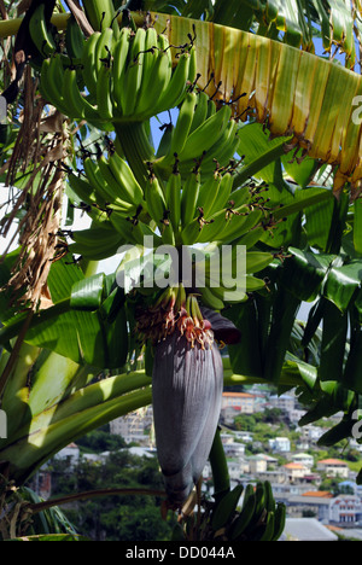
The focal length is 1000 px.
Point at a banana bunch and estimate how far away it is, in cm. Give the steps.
Location: (117, 76)
Edge pixels: (41, 83), (194, 69)
Apparent size = √((194 - 41)² + (83 - 69)²) = 154 px
Physical size ≈ 25.5 cm
Distance from the camera = focal length × physical size / apparent size = 1000 × 25.5 / 154 = 165.6 cm
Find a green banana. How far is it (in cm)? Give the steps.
Location: (134, 73)
Edge pixels: (127, 115), (141, 28)
Apparent size = √((141 - 127)² + (115 - 28)²) = 88 px
Physical size ≈ 14.4 cm
Distance from the camera = focal length × physical size / apparent size = 1000 × 14.4 / 88 = 163.6 cm
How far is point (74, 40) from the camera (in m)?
1.778
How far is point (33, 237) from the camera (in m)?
1.794
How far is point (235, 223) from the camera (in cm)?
169.0
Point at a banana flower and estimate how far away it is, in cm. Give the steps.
Location: (186, 390)
Edge pixels: (179, 506), (191, 296)
Apparent size = √((191 - 179)² + (506 - 296)²) = 210 px
Physical size ≈ 32.5 cm
Distance from the camera = focal length × physical size / apparent size = 1000 × 32.5 / 210 = 154.8 cm
